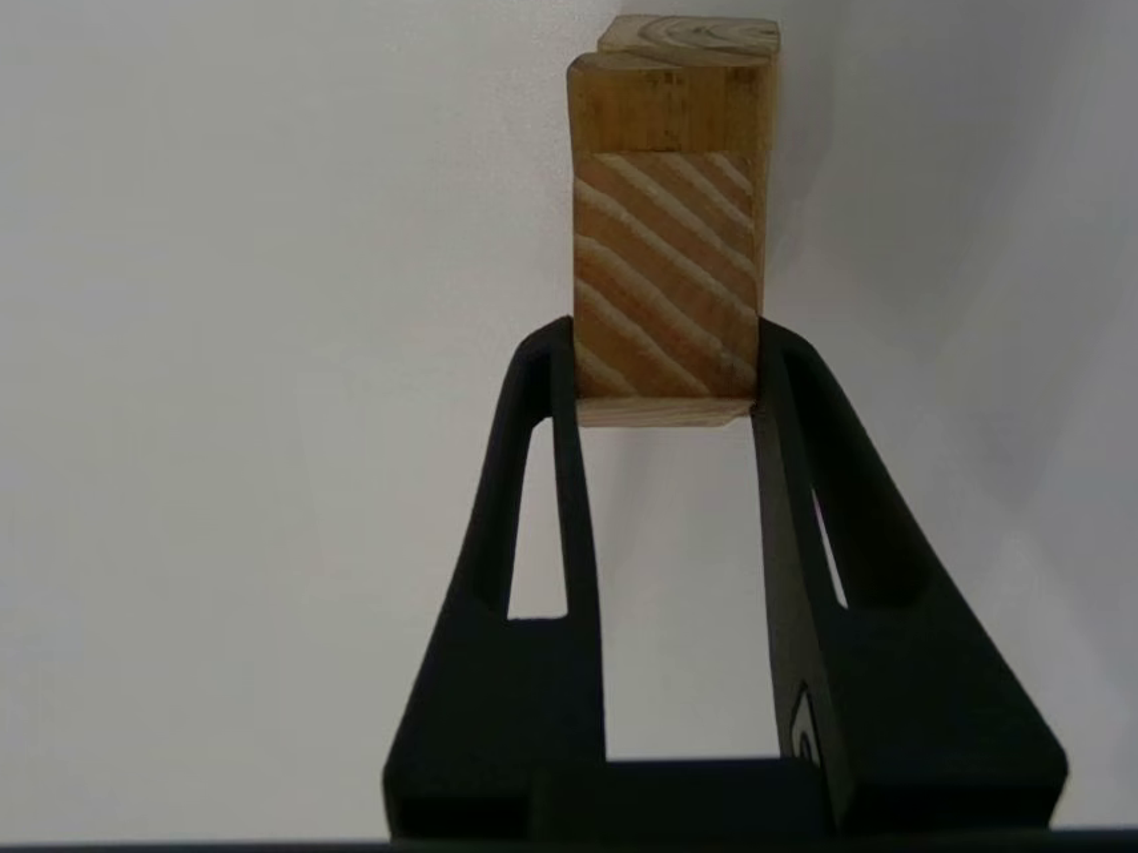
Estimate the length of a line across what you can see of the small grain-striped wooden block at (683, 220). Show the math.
Actual size: about 2.5 cm
Edge pixels: (574, 220), (764, 220)
Size in the image = 764 - 574 = 190 px
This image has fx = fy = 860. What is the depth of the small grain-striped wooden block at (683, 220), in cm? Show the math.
Distance from the camera = focal length * actual size / size in the image = 860 * 2.5 / 190 = 11.3 cm
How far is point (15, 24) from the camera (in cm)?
17.5
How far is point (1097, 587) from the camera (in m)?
0.214
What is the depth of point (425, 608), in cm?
25.4
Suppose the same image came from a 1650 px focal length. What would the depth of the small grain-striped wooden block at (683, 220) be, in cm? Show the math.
Distance from the camera = focal length * actual size / size in the image = 1650 * 2.5 / 190 = 21.7 cm
